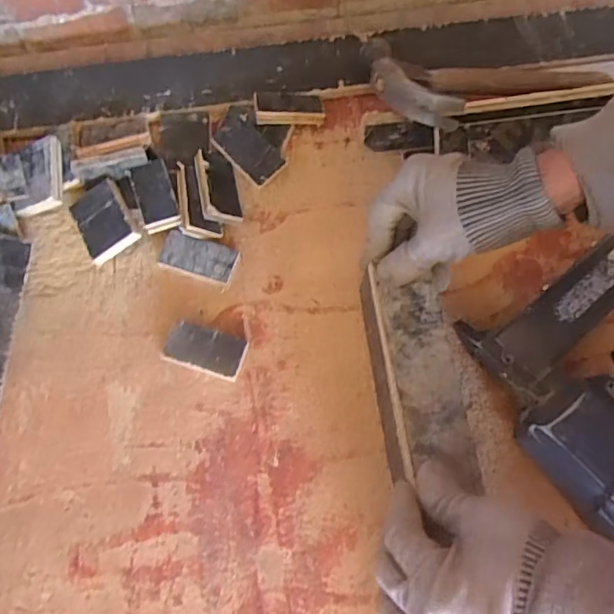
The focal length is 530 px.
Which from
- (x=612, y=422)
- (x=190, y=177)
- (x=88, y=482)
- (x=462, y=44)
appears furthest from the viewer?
(x=462, y=44)

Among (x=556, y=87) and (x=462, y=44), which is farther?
(x=462, y=44)

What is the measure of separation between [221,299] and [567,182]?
0.289m

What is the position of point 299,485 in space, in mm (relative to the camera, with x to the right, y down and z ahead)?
(-6, 142, 424)

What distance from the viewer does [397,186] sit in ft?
1.276

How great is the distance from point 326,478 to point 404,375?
0.109m

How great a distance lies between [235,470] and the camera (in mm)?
426

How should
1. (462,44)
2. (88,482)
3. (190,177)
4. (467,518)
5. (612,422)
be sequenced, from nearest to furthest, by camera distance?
(467,518) < (612,422) < (88,482) < (190,177) < (462,44)

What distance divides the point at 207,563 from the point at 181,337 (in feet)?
0.581

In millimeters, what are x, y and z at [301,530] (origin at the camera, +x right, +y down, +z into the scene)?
(-4, 172, 412)

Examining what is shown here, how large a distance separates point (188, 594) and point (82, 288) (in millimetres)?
270

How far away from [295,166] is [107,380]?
266 mm

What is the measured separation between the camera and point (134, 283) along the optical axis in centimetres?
48.2

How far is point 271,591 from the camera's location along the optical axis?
1.302ft

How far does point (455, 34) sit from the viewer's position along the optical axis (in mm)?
576

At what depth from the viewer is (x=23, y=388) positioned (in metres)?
0.446

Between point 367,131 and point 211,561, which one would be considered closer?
point 211,561

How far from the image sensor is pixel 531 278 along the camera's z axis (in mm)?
486

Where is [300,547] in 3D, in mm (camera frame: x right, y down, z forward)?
(-5, 184, 407)

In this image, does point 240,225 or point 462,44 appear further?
point 462,44

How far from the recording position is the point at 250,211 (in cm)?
51.0

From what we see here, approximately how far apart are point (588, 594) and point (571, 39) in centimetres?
55.1

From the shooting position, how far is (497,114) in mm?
499
